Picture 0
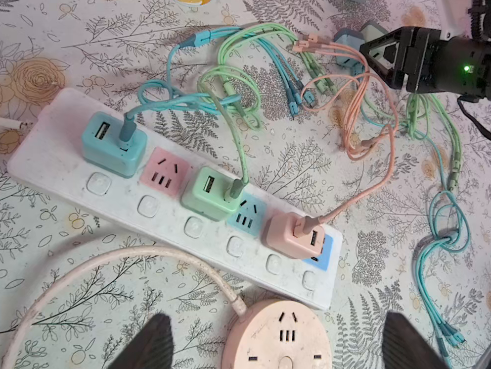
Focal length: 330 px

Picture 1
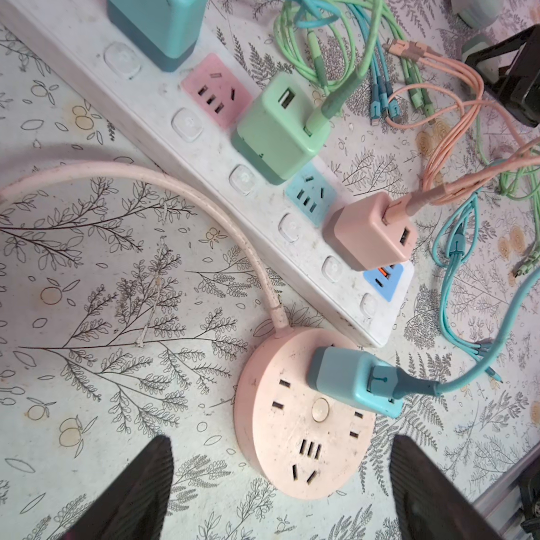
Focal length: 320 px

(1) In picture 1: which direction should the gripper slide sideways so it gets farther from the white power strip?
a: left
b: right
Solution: b
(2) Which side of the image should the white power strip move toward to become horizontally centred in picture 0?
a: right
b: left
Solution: a
